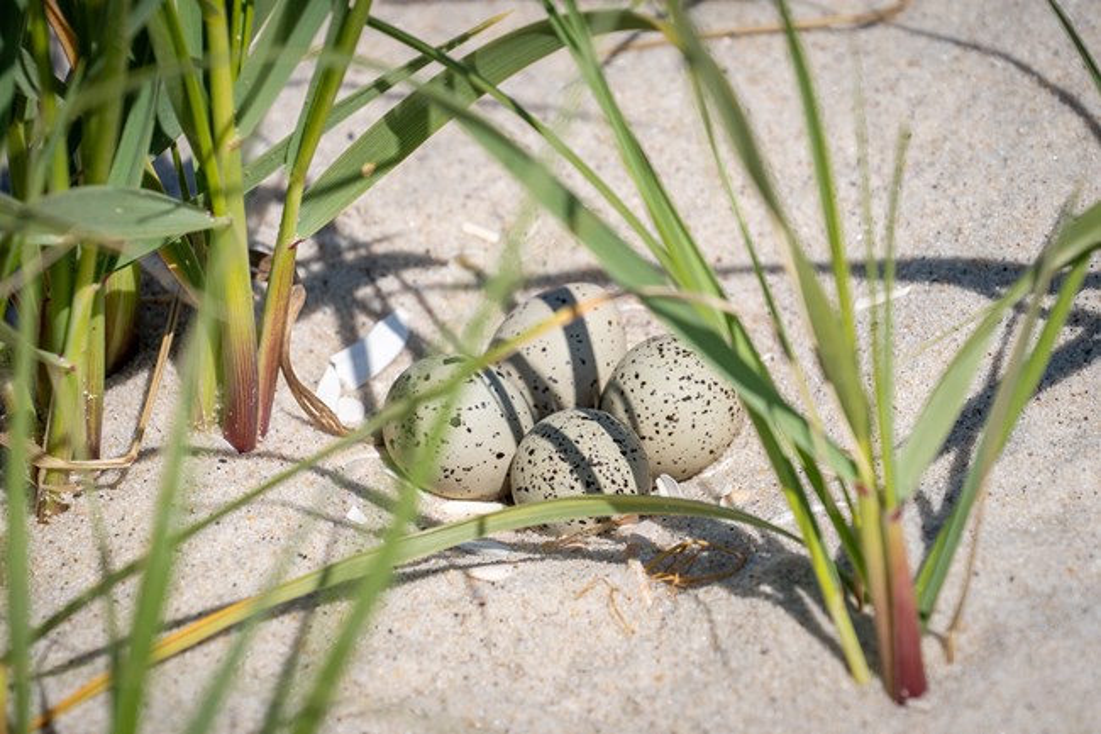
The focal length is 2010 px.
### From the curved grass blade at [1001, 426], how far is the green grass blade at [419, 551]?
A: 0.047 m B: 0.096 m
B

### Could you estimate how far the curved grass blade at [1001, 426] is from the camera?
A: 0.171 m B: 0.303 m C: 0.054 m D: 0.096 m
B

